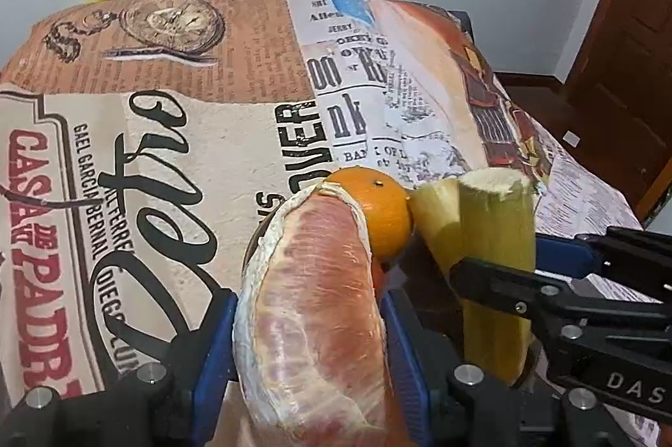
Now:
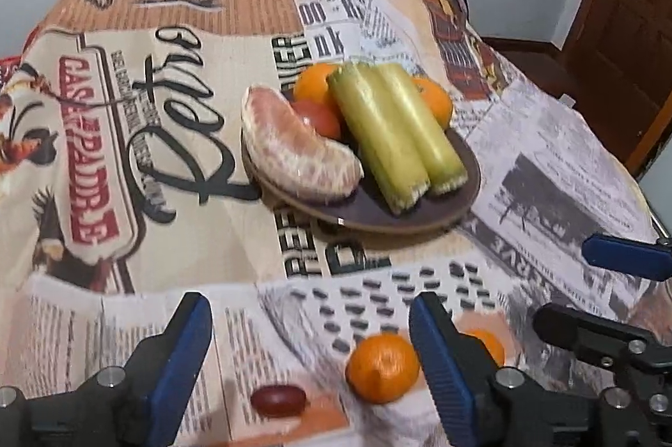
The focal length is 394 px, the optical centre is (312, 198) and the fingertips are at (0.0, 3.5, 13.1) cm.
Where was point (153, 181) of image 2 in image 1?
[127, 348]
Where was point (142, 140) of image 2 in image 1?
[110, 278]
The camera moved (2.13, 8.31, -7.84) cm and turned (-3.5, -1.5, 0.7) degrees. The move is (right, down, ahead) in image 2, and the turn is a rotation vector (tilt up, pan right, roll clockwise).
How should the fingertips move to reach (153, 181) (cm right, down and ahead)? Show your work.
Match in image 1: (127, 348)
Lens distortion: too large to triangulate
Estimated depth ≈ 27.3 cm
Right of the camera ≈ -11.7 cm
Down from the camera ≈ -1.3 cm
Offset = (right, down, depth) - fingertips = (-11.7, -1.3, 27.3) - (0.0, 3.5, 13.1) = (-11.7, -4.8, 14.2) cm
If I closed now, would that point be between the fingertips? no
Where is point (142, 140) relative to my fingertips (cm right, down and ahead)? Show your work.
Match in image 1: (110, 278)
Lens distortion: too large to triangulate
Estimated depth ≈ 29.8 cm
Right of the camera ≈ -13.8 cm
Down from the camera ≈ -4.7 cm
Offset = (right, down, depth) - fingertips = (-13.8, -4.7, 29.8) - (0.0, 3.5, 13.1) = (-13.8, -8.2, 16.7) cm
If I closed now, would that point be between the fingertips? no
